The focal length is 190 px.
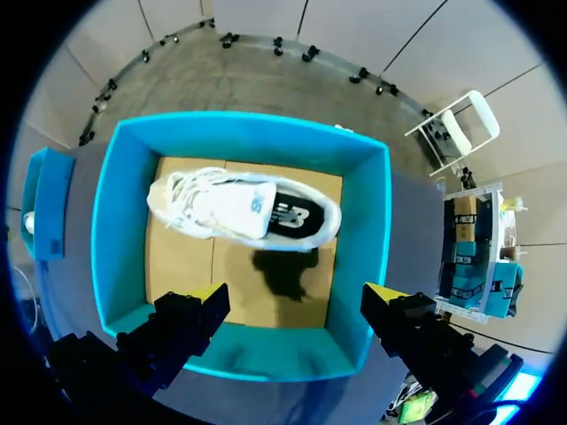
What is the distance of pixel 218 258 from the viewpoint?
0.285m

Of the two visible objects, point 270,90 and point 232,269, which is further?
point 270,90

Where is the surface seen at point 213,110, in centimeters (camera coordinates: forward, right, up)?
(105.6, -57.6, 75.4)

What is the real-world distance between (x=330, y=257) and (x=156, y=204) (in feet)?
0.968

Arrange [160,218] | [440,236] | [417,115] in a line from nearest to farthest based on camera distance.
[160,218] < [440,236] < [417,115]

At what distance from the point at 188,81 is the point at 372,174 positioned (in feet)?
5.477

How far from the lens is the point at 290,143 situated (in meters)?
0.231

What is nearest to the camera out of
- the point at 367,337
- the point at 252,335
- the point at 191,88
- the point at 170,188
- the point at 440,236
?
the point at 367,337

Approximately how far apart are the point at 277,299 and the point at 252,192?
7.57 inches

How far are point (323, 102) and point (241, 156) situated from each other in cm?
123.2

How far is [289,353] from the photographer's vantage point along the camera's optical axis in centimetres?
21.4

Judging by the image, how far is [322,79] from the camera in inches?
47.87

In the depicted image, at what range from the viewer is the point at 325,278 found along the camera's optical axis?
0.313m

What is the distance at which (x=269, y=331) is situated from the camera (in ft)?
0.903

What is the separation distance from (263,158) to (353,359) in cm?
32.6

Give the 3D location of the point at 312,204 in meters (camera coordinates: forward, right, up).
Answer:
(0.265, 0.023, 0.018)

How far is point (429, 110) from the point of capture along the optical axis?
53.76 inches

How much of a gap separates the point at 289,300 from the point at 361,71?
1.828 meters

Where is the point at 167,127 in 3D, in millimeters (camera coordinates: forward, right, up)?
(180, -168, 118)

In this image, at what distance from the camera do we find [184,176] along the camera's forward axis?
0.675ft

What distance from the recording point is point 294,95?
1158 mm

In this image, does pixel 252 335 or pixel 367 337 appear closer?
pixel 367 337

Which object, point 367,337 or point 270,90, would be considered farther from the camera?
point 270,90
